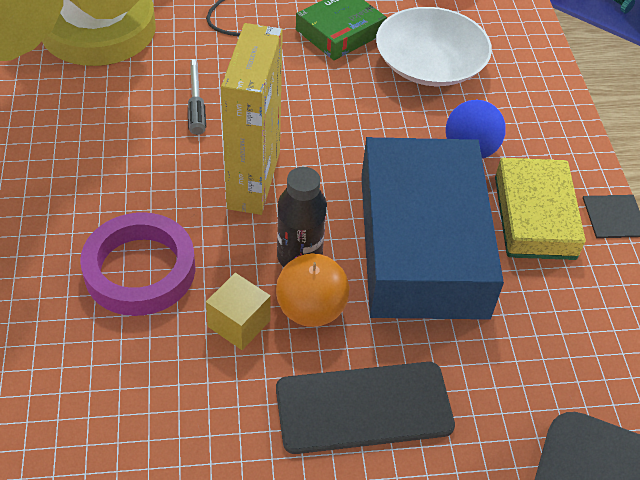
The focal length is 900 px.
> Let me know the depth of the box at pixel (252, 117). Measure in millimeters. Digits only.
823
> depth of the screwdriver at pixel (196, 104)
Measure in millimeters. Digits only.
1001
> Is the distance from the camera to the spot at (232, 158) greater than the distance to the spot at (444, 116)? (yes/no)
no
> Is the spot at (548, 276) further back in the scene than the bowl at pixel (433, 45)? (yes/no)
no
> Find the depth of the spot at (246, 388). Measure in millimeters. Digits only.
805
